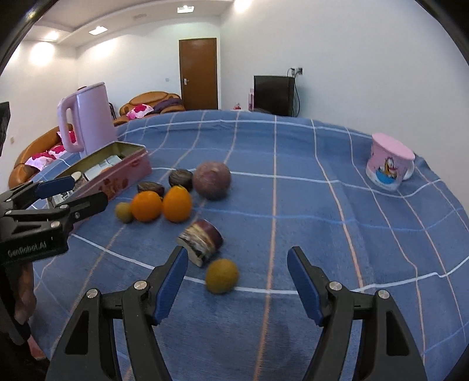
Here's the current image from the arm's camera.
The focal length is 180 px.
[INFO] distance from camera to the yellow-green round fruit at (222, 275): 13 cm
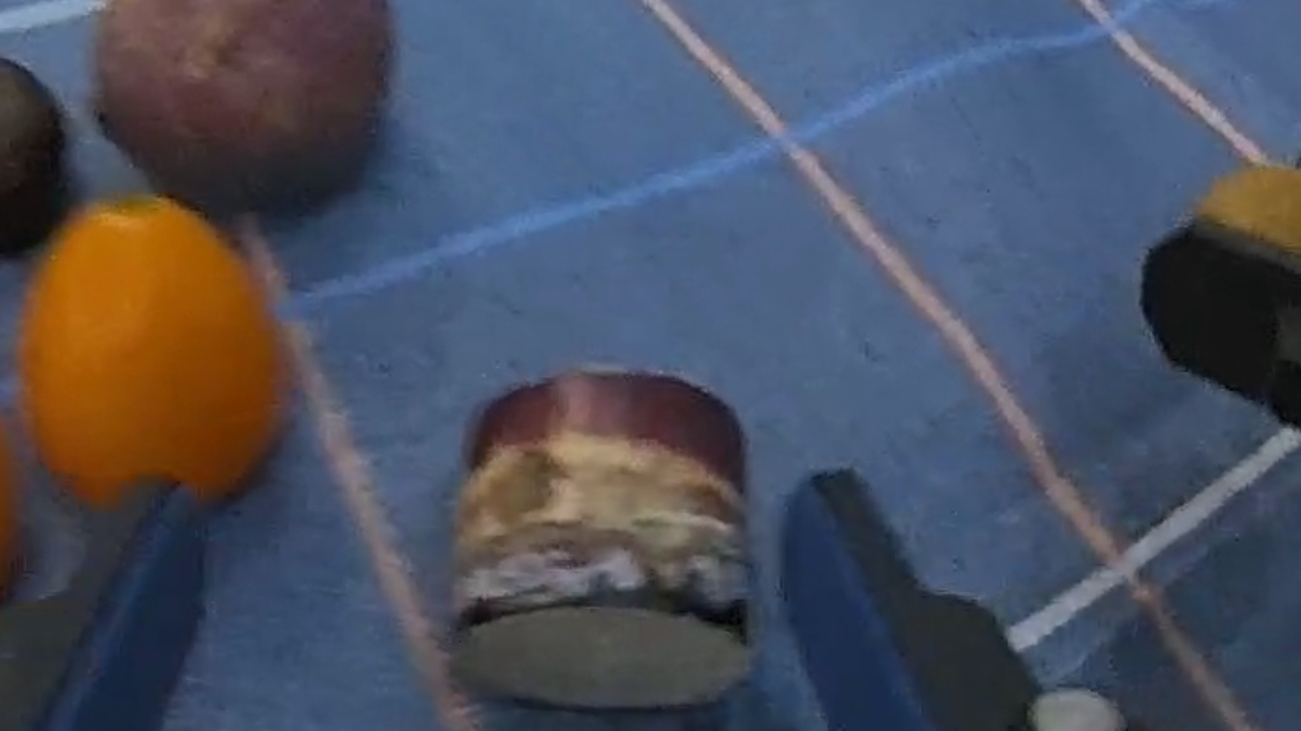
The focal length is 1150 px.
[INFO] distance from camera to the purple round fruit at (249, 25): 15 cm
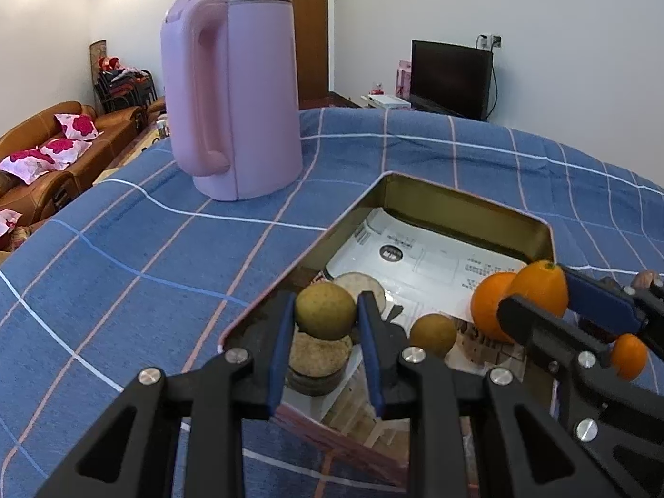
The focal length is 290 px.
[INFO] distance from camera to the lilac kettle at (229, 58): 22 cm
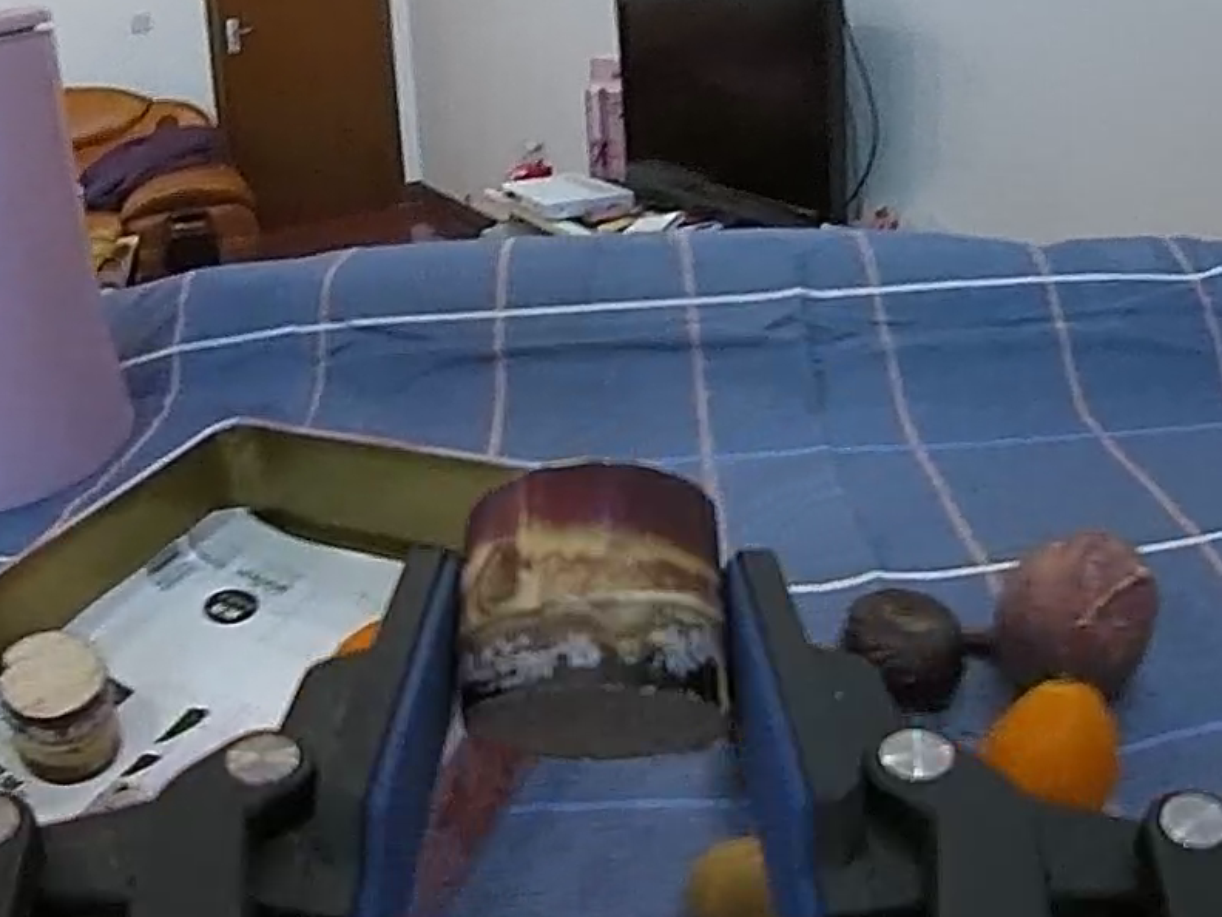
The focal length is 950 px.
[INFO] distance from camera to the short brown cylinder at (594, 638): 10 cm
